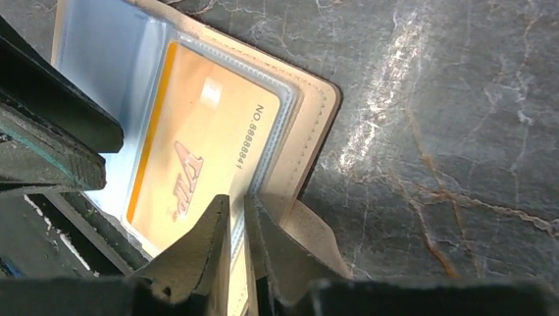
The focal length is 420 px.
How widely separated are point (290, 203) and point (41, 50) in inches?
7.05

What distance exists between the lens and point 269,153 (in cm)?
14.4

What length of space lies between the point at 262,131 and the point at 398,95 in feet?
0.149

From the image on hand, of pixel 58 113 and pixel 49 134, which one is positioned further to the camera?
pixel 58 113

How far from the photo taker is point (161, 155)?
173 mm

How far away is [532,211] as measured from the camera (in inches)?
4.36

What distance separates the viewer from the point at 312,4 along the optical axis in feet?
0.443

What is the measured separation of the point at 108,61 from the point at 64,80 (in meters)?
0.031

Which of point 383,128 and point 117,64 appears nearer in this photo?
point 383,128

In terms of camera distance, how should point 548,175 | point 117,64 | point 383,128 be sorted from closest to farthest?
point 548,175 → point 383,128 → point 117,64

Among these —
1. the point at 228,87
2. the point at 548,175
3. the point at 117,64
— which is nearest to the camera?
the point at 548,175

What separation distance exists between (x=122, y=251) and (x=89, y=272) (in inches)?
0.94

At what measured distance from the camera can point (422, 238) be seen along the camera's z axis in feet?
0.415

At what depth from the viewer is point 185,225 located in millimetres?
169

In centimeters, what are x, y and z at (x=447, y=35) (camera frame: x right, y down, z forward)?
(4.4, -3.2, 11.5)

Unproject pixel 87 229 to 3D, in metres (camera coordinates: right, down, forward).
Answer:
(-0.114, 0.042, 0.242)

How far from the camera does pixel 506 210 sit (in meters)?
0.114

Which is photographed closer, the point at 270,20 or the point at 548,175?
the point at 548,175

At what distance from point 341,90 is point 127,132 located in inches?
3.95

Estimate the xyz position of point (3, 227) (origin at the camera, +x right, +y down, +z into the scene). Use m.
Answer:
(-0.193, 0.048, 0.278)

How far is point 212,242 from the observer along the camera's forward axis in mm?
97

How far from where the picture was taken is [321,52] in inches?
5.33

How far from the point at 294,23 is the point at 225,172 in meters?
0.057
